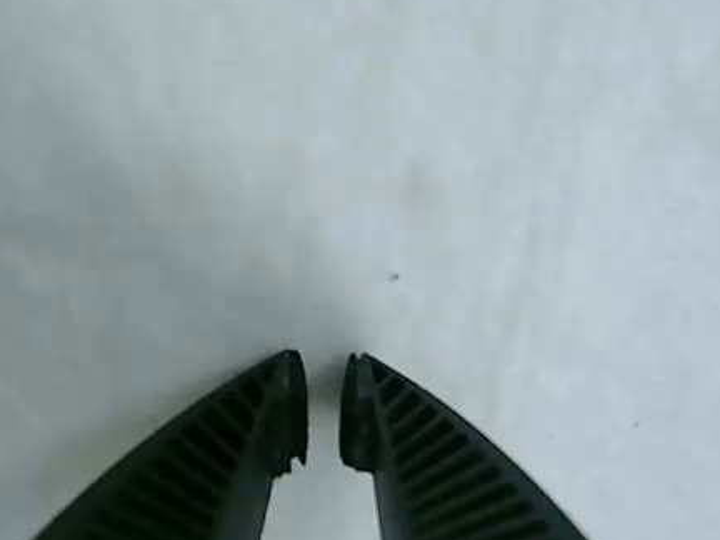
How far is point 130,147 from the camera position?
13.2 cm

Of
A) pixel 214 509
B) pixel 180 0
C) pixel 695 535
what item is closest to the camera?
pixel 214 509

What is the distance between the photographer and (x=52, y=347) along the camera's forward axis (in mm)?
135

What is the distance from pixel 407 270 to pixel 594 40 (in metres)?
0.06

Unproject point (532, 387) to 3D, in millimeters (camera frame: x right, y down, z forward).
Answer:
(37, 26, 162)

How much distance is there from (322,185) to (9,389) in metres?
0.07

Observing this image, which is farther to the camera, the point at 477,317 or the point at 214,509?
the point at 477,317

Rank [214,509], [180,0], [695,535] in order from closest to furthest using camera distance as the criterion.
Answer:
[214,509] < [180,0] < [695,535]

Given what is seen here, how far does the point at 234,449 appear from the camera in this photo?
0.11 m

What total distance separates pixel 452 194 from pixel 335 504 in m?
0.07

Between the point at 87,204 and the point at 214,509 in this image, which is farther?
the point at 87,204

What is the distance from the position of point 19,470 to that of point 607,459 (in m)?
0.12

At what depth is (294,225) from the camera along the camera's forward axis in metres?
0.14

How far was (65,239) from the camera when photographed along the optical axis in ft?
0.43

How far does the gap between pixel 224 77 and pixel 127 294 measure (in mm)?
42

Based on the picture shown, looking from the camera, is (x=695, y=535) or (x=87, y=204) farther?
(x=695, y=535)

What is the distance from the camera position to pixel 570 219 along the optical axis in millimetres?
155

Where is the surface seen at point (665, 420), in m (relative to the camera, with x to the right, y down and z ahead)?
(0.071, 0.035, 0.173)

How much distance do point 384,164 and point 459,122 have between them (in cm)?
1.7

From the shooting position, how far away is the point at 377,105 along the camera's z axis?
0.14 meters

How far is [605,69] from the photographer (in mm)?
150

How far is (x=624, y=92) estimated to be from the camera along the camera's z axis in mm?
152

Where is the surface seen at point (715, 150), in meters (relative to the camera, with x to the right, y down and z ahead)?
(0.074, -0.025, 0.159)
